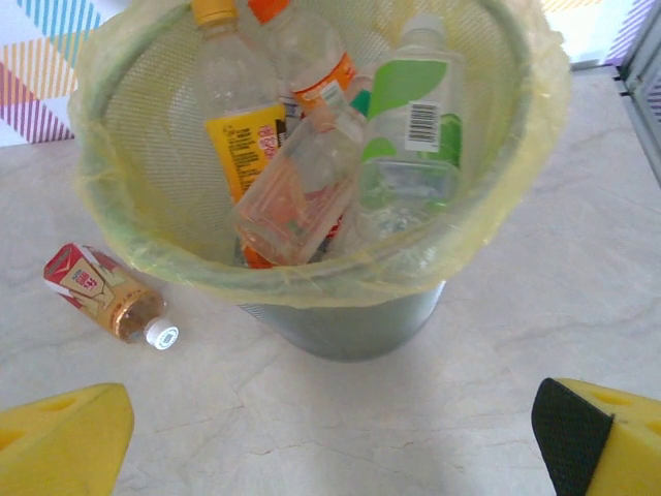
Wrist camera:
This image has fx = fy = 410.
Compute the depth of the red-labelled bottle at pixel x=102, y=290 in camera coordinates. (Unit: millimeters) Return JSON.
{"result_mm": 450}
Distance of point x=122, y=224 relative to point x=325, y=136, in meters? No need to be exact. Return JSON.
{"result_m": 0.15}
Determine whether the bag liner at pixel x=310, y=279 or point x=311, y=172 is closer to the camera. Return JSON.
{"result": "bag liner at pixel x=310, y=279"}
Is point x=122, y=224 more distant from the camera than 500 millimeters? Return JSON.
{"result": false}
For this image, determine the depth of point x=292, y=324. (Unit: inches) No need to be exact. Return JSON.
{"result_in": 11}
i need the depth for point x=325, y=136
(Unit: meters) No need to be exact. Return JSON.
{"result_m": 0.29}
